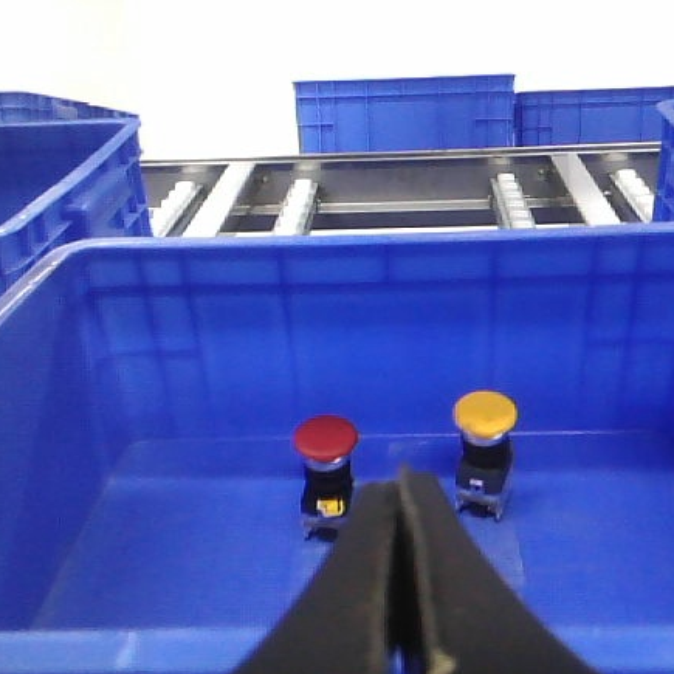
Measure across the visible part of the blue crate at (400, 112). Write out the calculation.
Physical span ≈ 39.8 cm
Endpoints: (297, 118), (511, 110)
Span in the image = √((511 - 297)² + (118 - 110)²) = 214 px
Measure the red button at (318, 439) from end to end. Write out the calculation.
Physical span ≈ 3.7 cm
Endpoints: (293, 439), (357, 439)
Span in the image = 357 - 293 = 64 px
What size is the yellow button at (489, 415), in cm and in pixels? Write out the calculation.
Physical span ≈ 3.7 cm
Endpoints: (454, 415), (516, 415)
Span in the image = 516 - 454 = 62 px
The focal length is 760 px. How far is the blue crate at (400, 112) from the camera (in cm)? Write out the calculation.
Distance from the camera = focal length × physical span / span in the image = 760 × 39.8 / 214 = 141.3 cm
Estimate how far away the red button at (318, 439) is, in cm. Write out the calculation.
Distance from the camera = focal length × physical span / span in the image = 760 × 3.7 / 64 = 43.9 cm
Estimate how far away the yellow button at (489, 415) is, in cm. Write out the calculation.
Distance from the camera = focal length × physical span / span in the image = 760 × 3.7 / 62 = 45.4 cm
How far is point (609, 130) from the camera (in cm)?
166.2
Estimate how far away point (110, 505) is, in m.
0.502
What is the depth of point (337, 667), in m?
0.069
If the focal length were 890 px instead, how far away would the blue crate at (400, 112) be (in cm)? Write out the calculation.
Distance from the camera = focal length × physical span / span in the image = 890 × 39.8 / 214 = 165.5 cm
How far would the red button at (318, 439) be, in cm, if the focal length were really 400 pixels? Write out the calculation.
Distance from the camera = focal length × physical span / span in the image = 400 × 3.7 / 64 = 23.1 cm
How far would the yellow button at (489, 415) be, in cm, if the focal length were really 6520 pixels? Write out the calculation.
Distance from the camera = focal length × physical span / span in the image = 6520 × 3.7 / 62 = 389.1 cm
